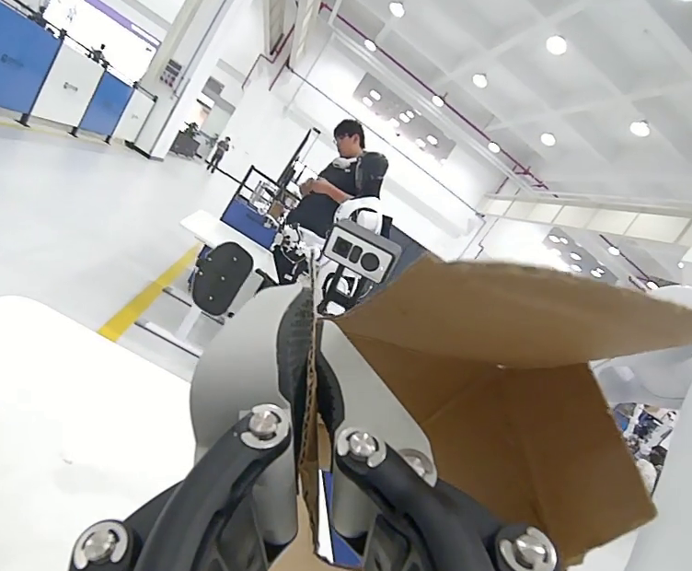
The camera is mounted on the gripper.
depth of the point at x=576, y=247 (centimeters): 714
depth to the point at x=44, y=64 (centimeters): 433
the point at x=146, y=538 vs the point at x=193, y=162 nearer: point at x=146, y=538
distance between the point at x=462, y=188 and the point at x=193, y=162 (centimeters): 432
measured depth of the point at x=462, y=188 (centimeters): 740
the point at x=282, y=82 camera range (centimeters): 718
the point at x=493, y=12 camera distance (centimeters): 507
